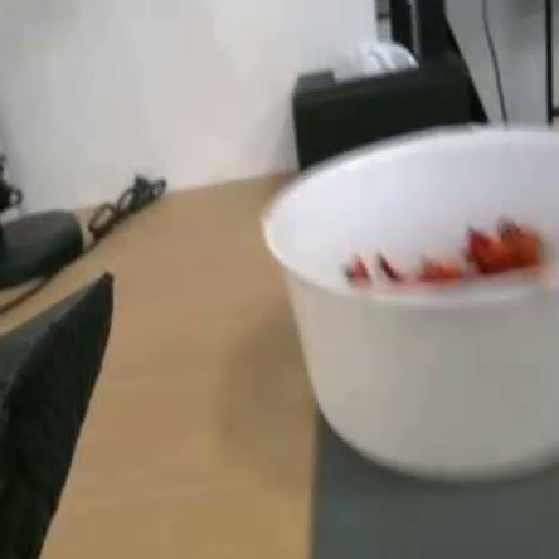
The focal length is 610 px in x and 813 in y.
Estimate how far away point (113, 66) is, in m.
0.815
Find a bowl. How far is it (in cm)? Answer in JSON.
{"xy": [443, 379], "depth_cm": 30.0}
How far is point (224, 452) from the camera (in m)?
0.390
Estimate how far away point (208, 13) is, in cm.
78.4
